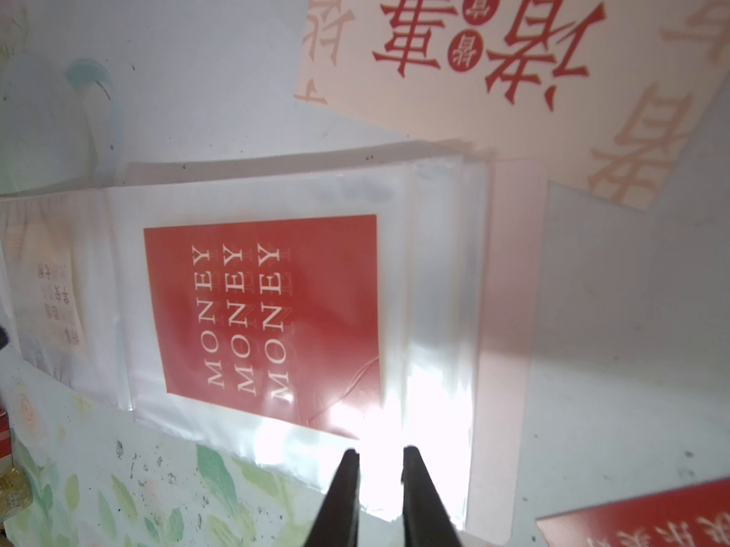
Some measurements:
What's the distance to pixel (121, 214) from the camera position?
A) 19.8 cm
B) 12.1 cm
A
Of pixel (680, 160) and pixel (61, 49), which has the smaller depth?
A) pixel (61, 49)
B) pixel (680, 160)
B
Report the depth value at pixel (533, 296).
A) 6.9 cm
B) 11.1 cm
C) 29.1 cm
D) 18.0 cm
B
